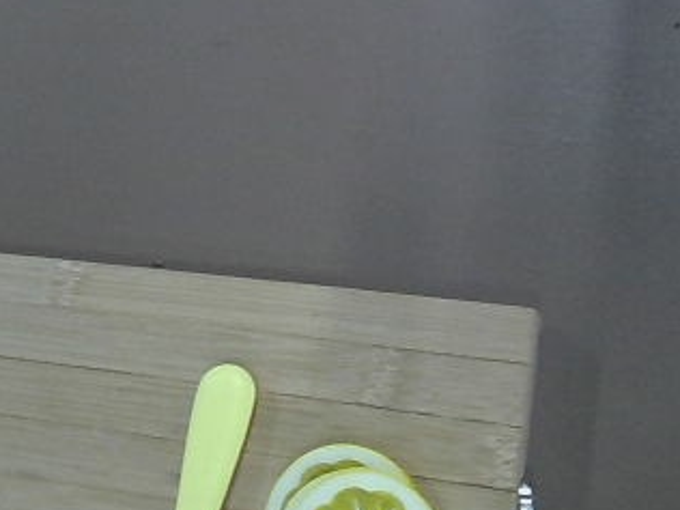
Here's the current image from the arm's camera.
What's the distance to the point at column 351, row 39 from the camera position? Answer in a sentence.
From the look of it, the point at column 351, row 39 is 409 mm from the camera.
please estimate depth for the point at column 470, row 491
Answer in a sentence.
In this image, the depth of the point at column 470, row 491 is roughly 343 mm.
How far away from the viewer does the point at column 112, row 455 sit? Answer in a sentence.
The point at column 112, row 455 has a depth from the camera of 386 mm.
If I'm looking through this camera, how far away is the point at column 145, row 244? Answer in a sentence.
From the lens, the point at column 145, row 244 is about 413 mm away.
